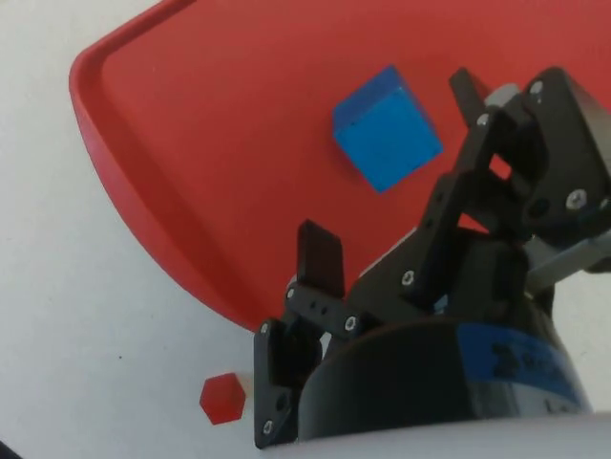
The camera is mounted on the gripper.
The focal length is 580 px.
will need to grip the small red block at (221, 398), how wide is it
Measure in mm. My estimate is 44 mm.
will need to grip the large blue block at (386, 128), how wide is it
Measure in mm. My estimate is 53 mm.
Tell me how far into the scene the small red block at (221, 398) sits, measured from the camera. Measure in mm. I'd say 509 mm.
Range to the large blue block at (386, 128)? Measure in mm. Roughly 349 mm from the viewpoint.
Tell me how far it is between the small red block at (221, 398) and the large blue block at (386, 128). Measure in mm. Roughly 288 mm in a straight line.
